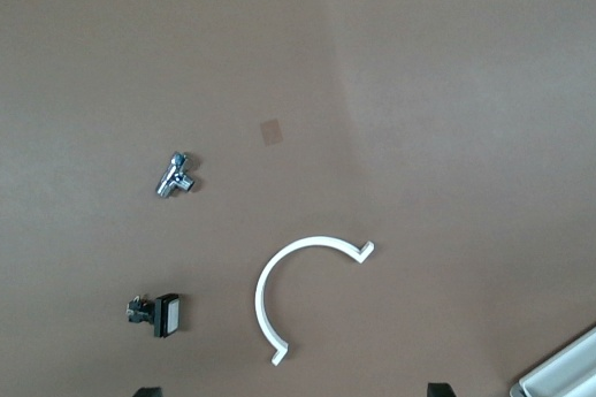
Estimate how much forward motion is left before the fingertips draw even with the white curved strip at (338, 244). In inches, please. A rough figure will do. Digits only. 16
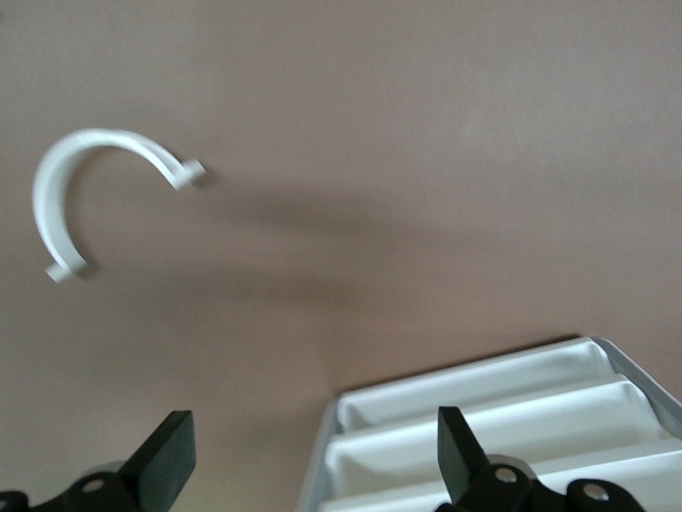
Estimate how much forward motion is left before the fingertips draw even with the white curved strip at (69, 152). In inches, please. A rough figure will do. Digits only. 9
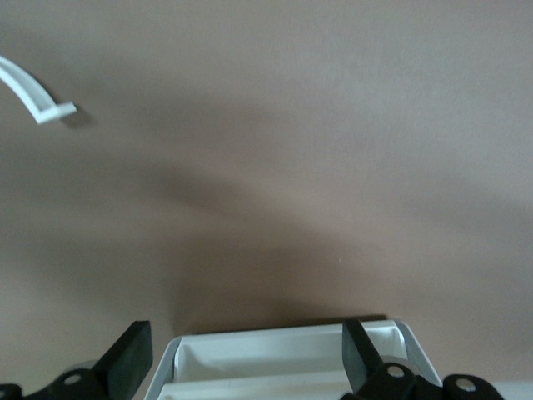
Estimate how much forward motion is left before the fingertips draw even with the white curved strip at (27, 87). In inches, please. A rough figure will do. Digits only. 5
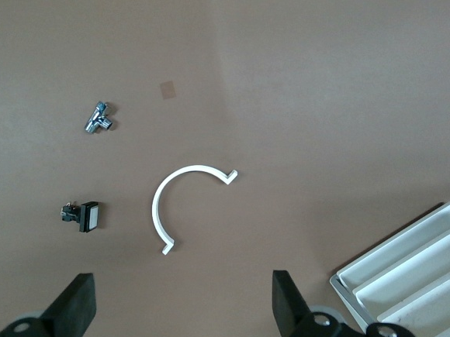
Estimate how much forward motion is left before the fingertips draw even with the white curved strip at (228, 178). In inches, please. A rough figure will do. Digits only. 15
